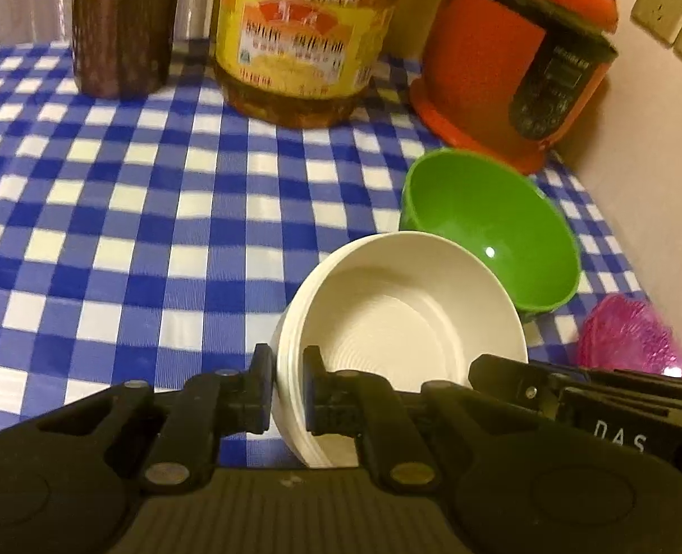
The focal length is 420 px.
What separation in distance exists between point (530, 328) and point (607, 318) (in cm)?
7.5

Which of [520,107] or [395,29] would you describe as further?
[395,29]

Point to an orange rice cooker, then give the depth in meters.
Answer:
[520, 43], 0.343 meters

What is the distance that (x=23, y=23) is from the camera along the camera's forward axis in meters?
0.920

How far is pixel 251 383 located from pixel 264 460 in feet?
0.449

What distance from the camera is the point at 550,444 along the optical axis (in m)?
0.068

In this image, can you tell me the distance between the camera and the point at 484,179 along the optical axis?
336 millimetres

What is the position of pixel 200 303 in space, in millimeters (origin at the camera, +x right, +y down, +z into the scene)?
(-94, 19, 271)

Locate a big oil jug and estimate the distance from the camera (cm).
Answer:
(310, 18), 30.5 cm

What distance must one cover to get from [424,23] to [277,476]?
0.629 meters

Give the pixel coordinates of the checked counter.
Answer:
[77, 211]

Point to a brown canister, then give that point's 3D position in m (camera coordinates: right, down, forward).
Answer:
(122,9), at (-0.201, -0.254, 0.297)

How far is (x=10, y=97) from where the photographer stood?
1.056 ft

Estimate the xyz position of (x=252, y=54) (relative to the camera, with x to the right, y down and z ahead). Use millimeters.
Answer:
(-77, -205, 341)

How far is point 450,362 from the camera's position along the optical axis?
0.683ft

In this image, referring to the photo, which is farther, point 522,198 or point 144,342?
point 522,198

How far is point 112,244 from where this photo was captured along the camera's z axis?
0.273 m

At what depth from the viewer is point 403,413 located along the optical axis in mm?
88

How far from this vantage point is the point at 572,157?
1.818 ft

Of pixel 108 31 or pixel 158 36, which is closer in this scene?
pixel 108 31

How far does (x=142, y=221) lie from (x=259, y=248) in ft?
0.308
